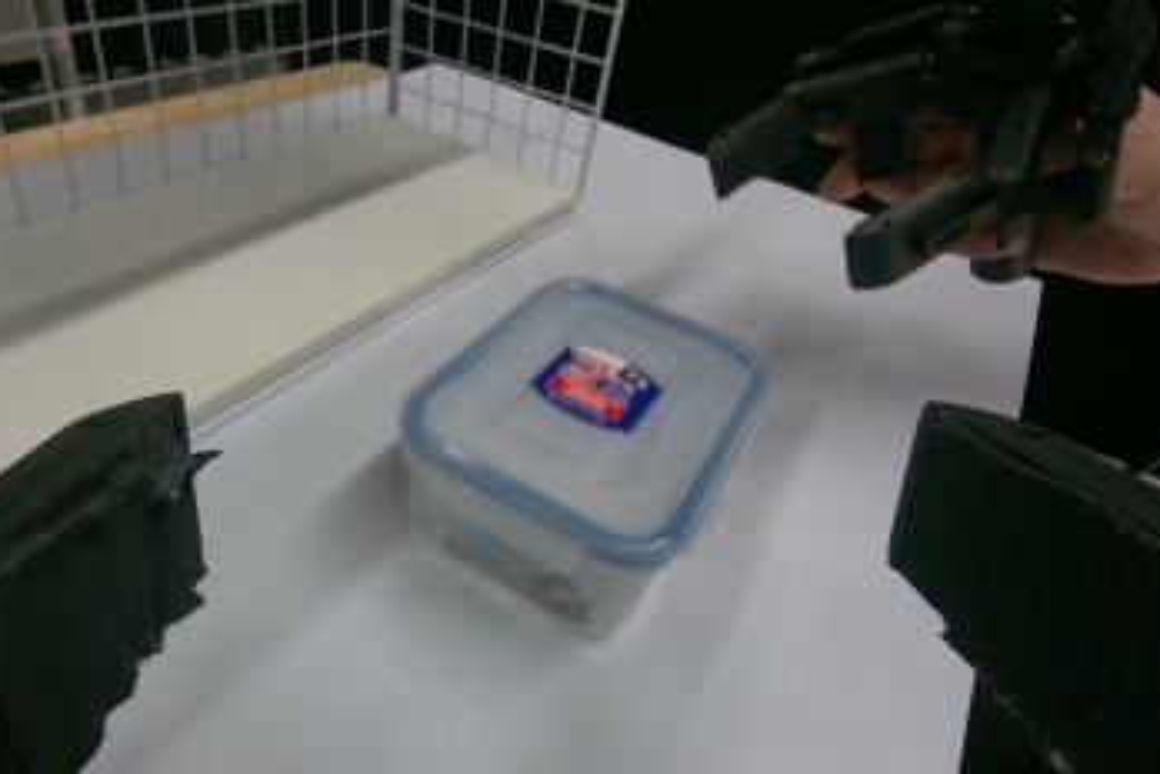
Do you know how wide the container at (585, 442) is? Reply in plain English.
Answer: Somewhere near 92 mm.
Distance of the container at (585, 442) from the lens? Reply in plain English.
Answer: About 218 mm from the camera.
